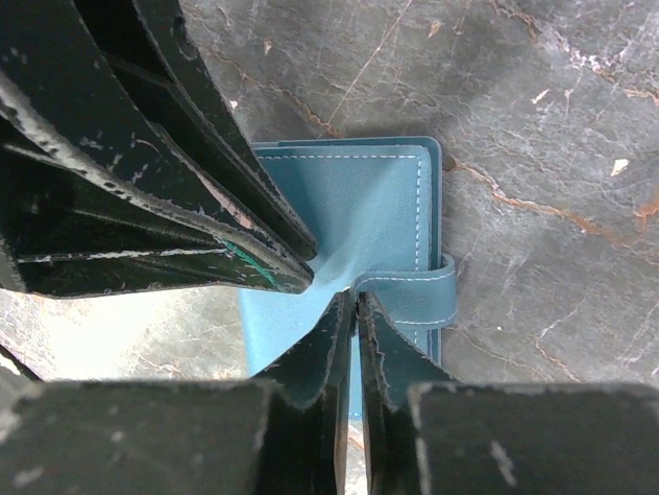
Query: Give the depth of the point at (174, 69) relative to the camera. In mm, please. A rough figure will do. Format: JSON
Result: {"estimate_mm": 100}
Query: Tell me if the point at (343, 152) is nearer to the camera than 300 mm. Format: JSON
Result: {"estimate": true}
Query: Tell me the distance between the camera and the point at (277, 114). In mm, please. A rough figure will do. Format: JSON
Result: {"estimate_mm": 165}
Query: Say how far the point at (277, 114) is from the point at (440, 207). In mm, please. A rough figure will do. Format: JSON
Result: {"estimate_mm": 68}
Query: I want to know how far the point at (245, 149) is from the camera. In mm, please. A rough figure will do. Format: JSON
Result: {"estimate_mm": 124}
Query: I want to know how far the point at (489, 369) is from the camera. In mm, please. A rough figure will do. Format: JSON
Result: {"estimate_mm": 170}
